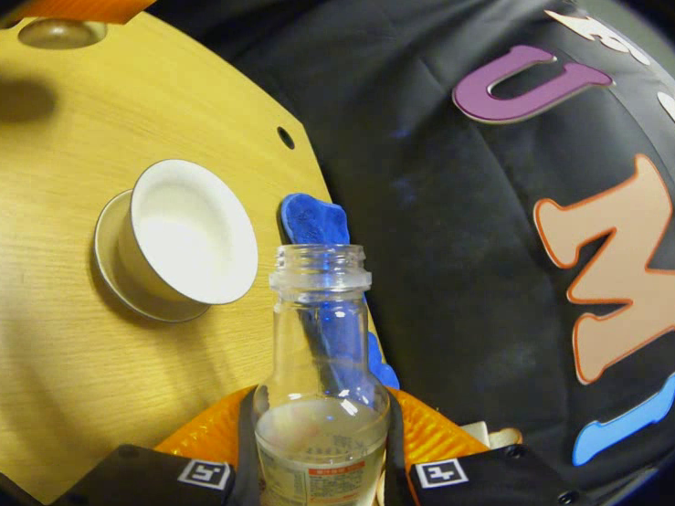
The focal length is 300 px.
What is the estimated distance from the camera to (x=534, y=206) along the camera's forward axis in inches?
17.64

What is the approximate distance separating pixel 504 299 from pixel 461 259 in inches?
4.60

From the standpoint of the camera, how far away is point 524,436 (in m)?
0.391

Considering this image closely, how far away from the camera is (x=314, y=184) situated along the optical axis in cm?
58.0

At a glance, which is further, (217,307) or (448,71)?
(448,71)

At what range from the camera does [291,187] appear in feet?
1.557

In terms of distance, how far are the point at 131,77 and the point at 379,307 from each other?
614mm

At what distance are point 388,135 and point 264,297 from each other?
50.3cm

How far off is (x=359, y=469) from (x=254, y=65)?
0.989 m

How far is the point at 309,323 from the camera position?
0.102m

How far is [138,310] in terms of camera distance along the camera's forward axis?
0.463ft

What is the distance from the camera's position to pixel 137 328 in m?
0.152

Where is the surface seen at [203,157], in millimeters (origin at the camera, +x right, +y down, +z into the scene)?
(-153, -126, 296)

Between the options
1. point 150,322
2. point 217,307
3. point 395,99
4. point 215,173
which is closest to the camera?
point 150,322

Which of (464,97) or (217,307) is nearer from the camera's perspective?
(217,307)

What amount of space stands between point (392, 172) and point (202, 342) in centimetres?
52.2

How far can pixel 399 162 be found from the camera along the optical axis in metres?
0.579

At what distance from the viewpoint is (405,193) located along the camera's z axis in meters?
0.570

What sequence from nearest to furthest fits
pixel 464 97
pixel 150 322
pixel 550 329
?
pixel 150 322
pixel 550 329
pixel 464 97

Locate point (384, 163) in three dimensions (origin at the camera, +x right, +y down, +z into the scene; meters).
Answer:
(0.101, -0.217, 0.597)

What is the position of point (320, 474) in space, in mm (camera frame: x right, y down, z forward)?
(-5, 94, 80)

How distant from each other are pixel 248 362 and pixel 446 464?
0.641ft

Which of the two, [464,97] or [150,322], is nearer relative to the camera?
[150,322]
